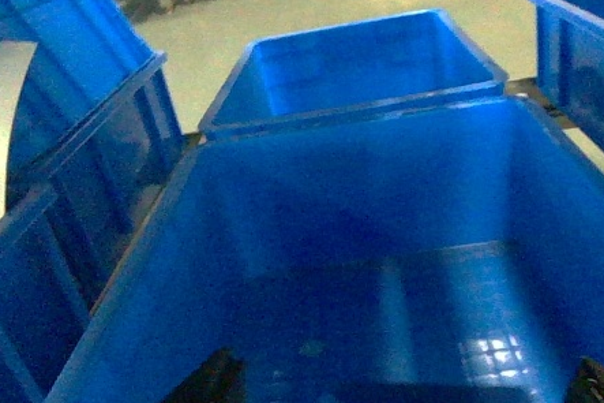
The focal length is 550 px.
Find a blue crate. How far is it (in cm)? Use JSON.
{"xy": [287, 73], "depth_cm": 90.7}
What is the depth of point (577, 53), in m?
0.748
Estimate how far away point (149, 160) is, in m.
0.811
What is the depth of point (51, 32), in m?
0.648
